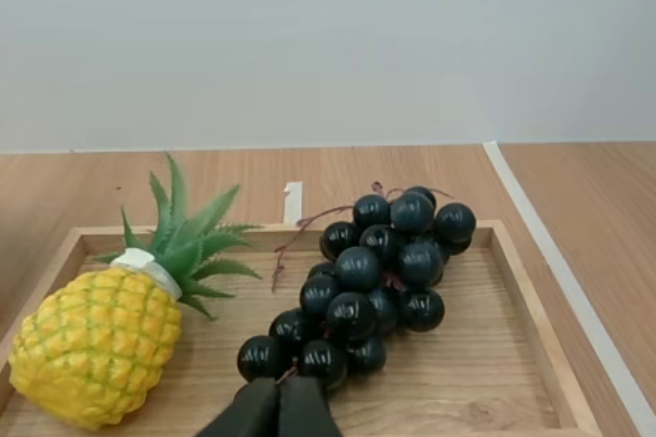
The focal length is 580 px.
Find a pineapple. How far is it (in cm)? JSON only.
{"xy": [89, 353], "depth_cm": 21.6}
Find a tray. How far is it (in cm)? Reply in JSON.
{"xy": [475, 403], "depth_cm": 25.8}
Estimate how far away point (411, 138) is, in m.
0.48
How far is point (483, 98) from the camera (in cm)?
46.9
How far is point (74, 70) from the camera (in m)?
0.44
